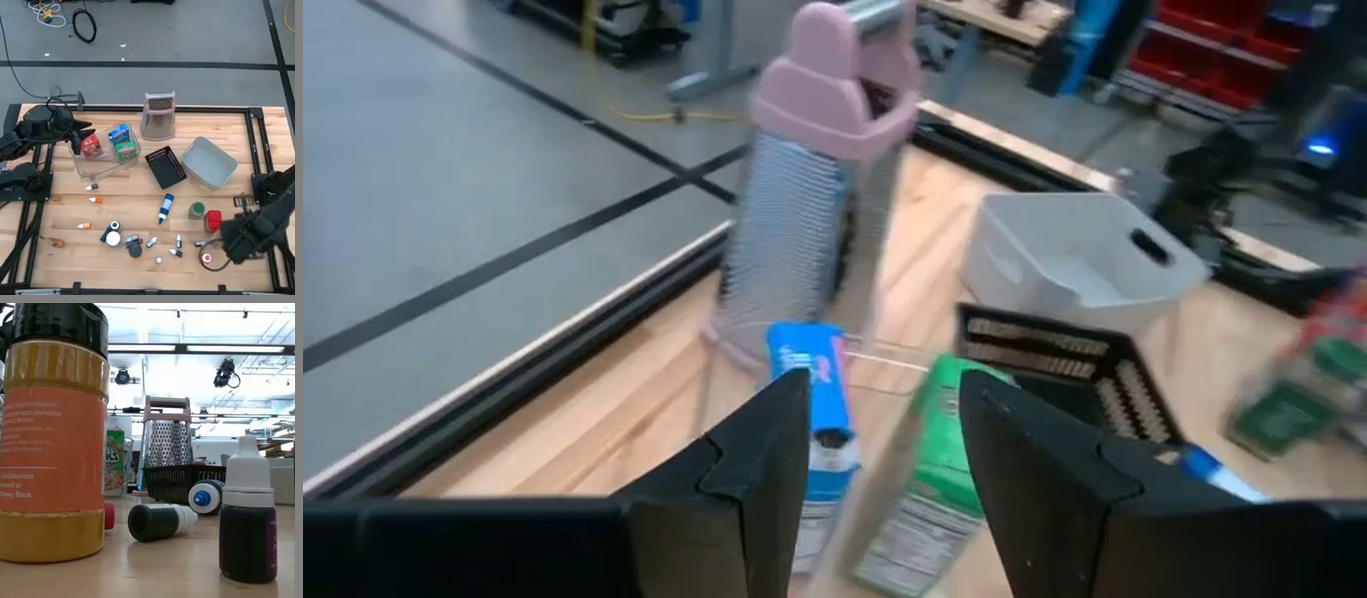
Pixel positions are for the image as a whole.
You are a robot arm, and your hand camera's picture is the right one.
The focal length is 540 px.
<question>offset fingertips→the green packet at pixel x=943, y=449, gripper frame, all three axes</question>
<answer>right 1.3 inches; down 3.2 inches; forward 3.8 inches</answer>
